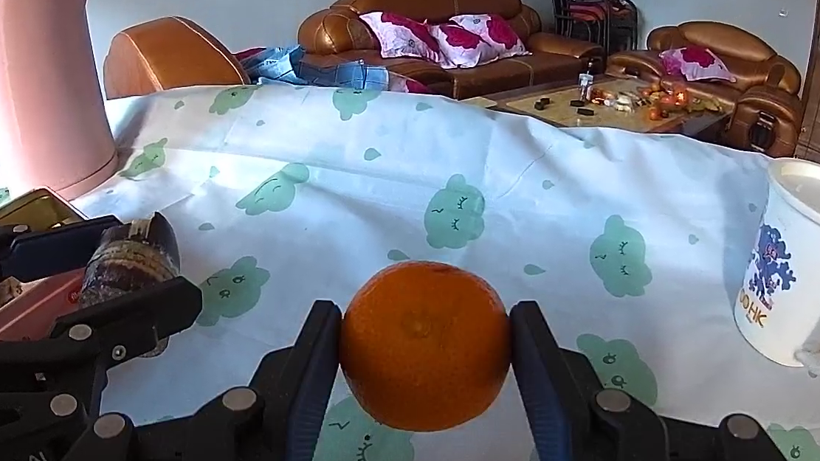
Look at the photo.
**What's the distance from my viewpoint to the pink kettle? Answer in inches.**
12.4 inches

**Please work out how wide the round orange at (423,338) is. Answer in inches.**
1.7 inches

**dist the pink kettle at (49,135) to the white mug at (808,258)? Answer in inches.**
22.3 inches

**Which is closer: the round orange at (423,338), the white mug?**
The round orange

